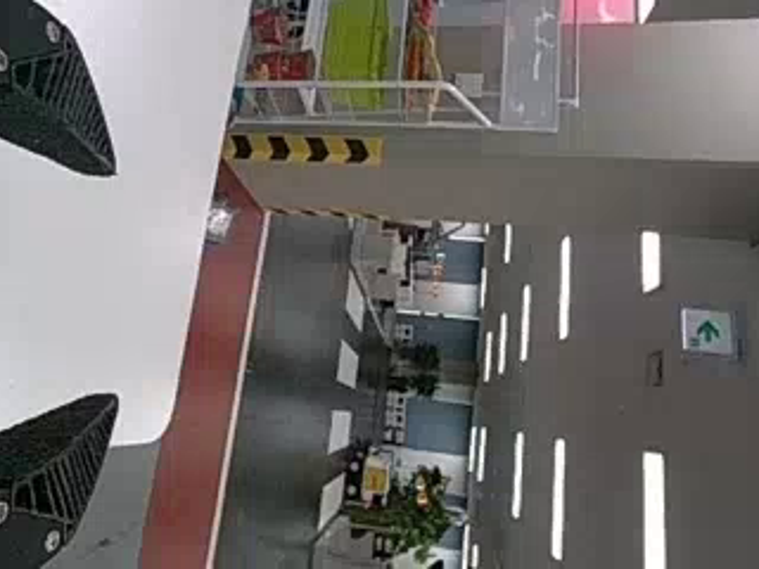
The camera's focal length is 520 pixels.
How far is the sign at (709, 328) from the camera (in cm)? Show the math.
Real span: about 21.8 cm
Edges: (709, 311), (709, 352)
Span in pixels = 352 - 311 = 41 px
Distance from the camera = focal length * real span / span in pixels = 520 * 21.8 / 41 = 276.5 cm
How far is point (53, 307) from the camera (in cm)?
37.2
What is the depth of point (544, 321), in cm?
726.1
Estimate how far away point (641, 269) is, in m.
4.171
